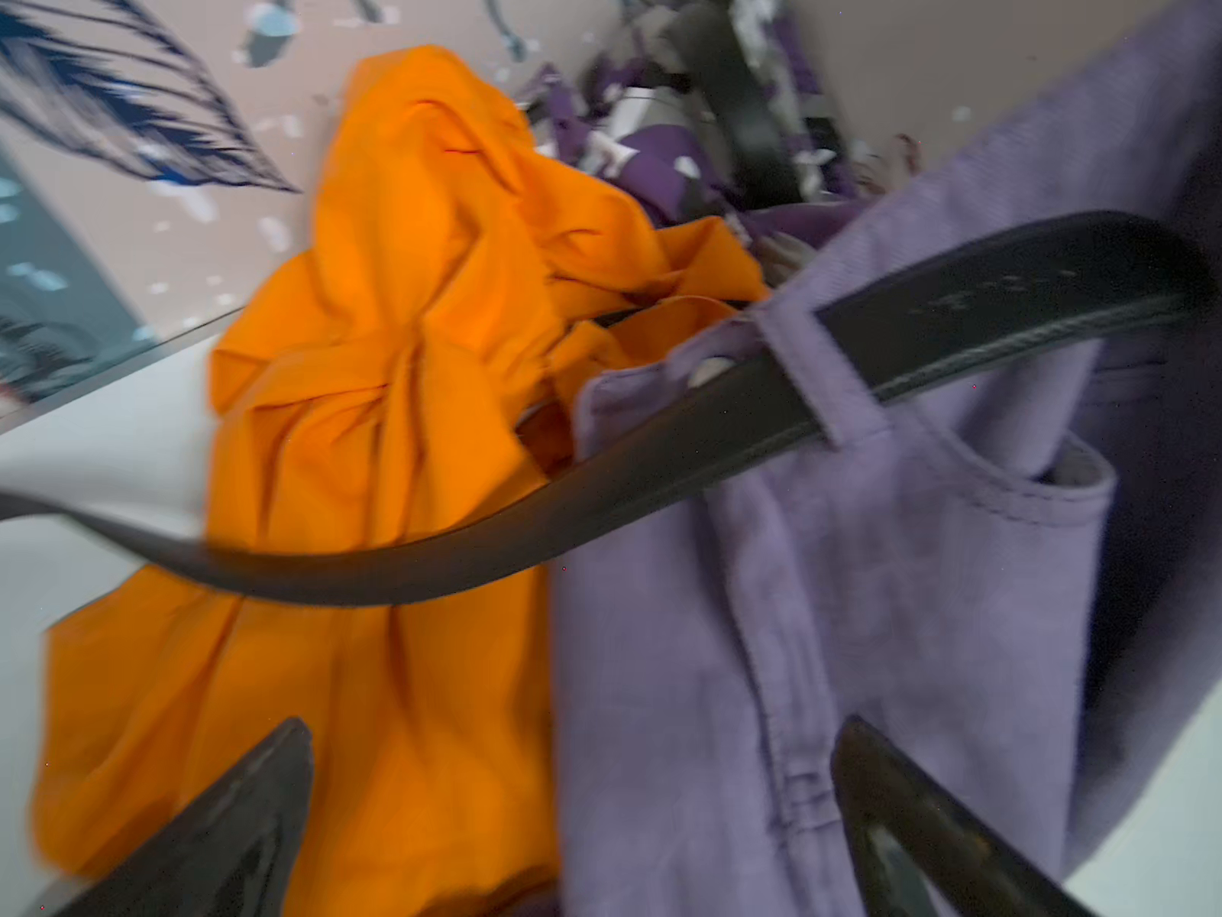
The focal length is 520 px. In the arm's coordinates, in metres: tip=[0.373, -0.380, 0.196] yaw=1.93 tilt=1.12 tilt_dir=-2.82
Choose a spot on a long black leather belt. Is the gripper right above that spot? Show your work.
Long black leather belt: at (674, 460)
Spot straight below the gripper: (544, 809)
Error right in the picture: about 0.034 m
Error up in the picture: about 0.077 m
Picture right, in the arm's axes = (cos(yaw), sin(yaw)) = (cos(1.93), sin(1.93)) = (-0.352, 0.936)
Picture up, in the arm's axes = (-sin(yaw), cos(yaw)) = (-0.936, -0.352)
Move = error right * picture right + error up * picture up = 0.034 * (-0.352, 0.936) + 0.077 * (-0.936, -0.352) = (-0.084, 0.005) m
New position = tip + move = (0.373, -0.380) + (-0.084, 0.005) = (0.289, -0.375) m
Distance to move = sqrt((-0.084)^2 + 0.005^2) = 0.084 m
Lined up (within 0.02 m)? 0.084 >= 0.02, so no
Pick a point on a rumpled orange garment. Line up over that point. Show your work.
Rumpled orange garment: at (395, 399)
Spot straight below the gripper: (544, 809)
Error right in the picture: about -0.087 m
Error up in the picture: about 0.173 m
Picture right, in the arm's axes = (cos(yaw), sin(yaw)) = (cos(1.93), sin(1.93)) = (-0.352, 0.936)
Picture up, in the arm's axes = (-sin(yaw), cos(yaw)) = (-0.936, -0.352)
Move = error right * picture right + error up * picture up = -0.087 * (-0.352, 0.936) + 0.173 * (-0.936, -0.352) = (-0.131, -0.142) m
New position = tip + move = (0.373, -0.380) + (-0.131, -0.142) = (0.242, -0.522) m
Distance to move = sqrt((-0.131)^2 + (-0.142)^2) = 0.193 m
Lined up before moving (within 0.02 m)? 0.193 >= 0.02, so no
